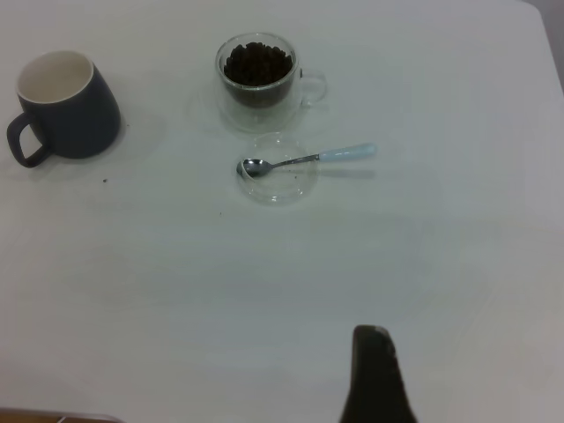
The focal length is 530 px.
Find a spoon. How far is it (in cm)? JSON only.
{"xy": [257, 167], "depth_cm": 57.5}
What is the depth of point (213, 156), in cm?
58.8
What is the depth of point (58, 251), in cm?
53.0
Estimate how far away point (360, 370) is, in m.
0.10
